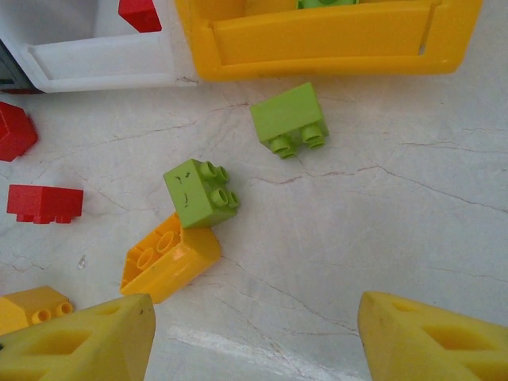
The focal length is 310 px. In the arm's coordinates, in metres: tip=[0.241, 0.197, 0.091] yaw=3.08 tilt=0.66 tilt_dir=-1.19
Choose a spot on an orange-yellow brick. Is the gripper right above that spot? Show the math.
Orange-yellow brick: at (171, 258)
Going straight down, the gripper lands at: (301, 274)
Gap right in the picture ≈ -0.059 m
Gap up in the picture ≈ 0.010 m
Picture right, in the arm's axes = (cos(yaw), sin(yaw)) = (cos(3.08), sin(3.08)) = (-0.998, 0.062)
Picture up, in the arm's axes = (-sin(yaw), cos(yaw)) = (-0.062, -0.998)
Move = gap right × picture right + gap up × picture up = -0.059 × (-0.998, 0.062) + 0.010 × (-0.062, -0.998) = (0.058, -0.014) m
Target = tip + move = (0.241, 0.197) + (0.058, -0.014) = (0.299, 0.183) m
Distance to move = √(0.058² + (-0.014)²) = 0.060 m
Lined up (within 0.02 m)? 0.060 ≥ 0.02, so no
